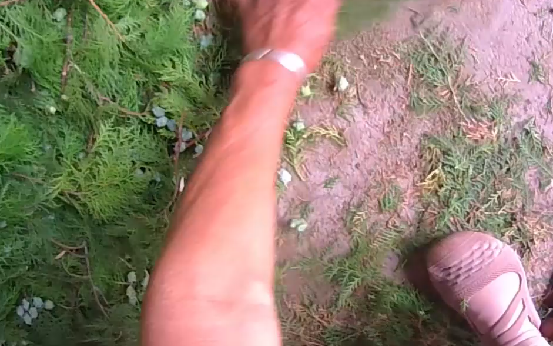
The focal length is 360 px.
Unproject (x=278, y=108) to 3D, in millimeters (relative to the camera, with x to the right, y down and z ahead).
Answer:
(1, -50, 285)

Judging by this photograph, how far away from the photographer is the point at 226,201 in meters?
0.216

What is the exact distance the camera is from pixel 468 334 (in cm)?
38.9

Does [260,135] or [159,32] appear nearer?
[260,135]

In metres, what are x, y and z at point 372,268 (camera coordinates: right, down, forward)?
(0.108, 0.112, 0.402)

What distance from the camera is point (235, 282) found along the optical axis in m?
0.198

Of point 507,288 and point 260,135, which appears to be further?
point 507,288

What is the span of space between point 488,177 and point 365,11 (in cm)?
22.3

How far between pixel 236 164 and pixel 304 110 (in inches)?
6.53

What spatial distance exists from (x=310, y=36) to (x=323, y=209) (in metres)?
0.190

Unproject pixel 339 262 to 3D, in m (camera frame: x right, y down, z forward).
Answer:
(0.071, 0.105, 0.411)

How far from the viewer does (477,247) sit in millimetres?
334

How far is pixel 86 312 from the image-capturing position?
1.728 ft

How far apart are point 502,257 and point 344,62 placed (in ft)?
0.896

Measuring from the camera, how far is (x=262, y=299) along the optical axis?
8.28 inches

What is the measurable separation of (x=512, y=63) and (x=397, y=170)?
0.563 ft

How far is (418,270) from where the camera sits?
1.270 feet

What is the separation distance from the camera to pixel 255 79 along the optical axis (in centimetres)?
28.9

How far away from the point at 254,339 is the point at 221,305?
0.026m

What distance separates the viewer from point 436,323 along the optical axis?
398 millimetres
